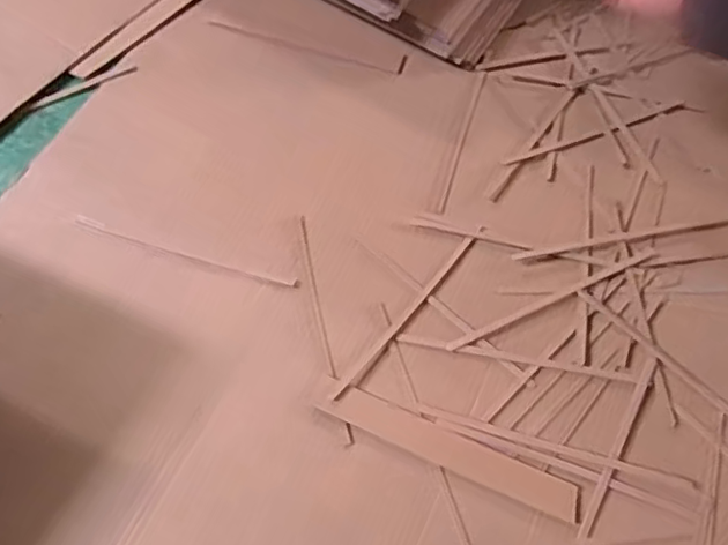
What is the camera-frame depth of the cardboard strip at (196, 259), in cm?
63.2
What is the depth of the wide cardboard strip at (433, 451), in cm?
55.5
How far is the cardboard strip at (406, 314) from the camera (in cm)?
61.6
